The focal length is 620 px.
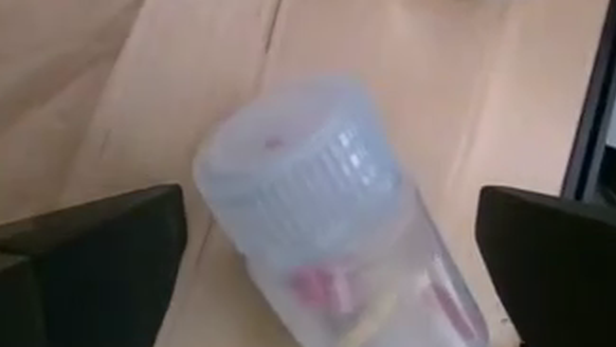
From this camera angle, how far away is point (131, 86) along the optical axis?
0.09 metres

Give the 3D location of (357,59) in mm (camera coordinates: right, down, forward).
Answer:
(9, -22, 119)

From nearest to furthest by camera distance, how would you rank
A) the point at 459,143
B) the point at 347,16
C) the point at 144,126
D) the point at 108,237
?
the point at 108,237 < the point at 144,126 < the point at 347,16 < the point at 459,143

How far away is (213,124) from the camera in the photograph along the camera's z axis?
10.0cm

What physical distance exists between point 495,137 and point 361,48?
0.151 ft

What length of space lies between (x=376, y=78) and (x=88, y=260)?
0.232 ft

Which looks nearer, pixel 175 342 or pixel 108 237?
pixel 108 237

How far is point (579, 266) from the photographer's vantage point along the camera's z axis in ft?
0.27

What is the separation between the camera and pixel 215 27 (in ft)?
0.32

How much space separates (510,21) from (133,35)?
97 mm

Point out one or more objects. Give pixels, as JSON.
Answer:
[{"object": "clear plastic vial", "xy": [342, 268]}]

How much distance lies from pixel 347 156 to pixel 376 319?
0.083 feet

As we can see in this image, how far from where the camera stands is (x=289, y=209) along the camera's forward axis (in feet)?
0.28

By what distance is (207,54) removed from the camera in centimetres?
9.8

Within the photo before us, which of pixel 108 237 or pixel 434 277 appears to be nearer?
pixel 108 237

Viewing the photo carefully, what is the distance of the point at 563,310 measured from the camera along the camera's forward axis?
85mm

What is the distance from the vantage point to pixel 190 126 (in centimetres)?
9.7

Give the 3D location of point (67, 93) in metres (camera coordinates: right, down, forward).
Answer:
(-0.034, -0.011, 0.084)
